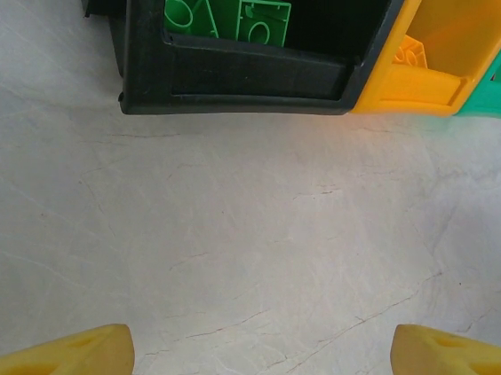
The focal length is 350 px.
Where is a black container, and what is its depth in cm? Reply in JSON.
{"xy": [174, 74], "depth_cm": 12.1}
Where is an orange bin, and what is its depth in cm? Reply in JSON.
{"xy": [443, 43], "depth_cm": 25.0}
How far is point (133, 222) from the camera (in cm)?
14.3
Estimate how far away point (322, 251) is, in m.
0.200
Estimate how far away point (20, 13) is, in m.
0.132
